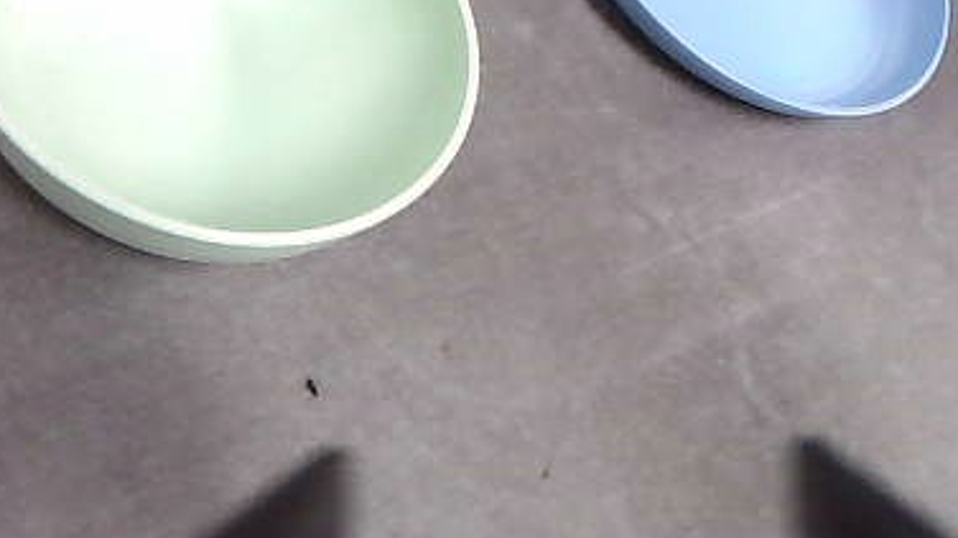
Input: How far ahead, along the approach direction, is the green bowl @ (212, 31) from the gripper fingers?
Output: 234 mm.
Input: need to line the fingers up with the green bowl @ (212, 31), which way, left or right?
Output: Left.
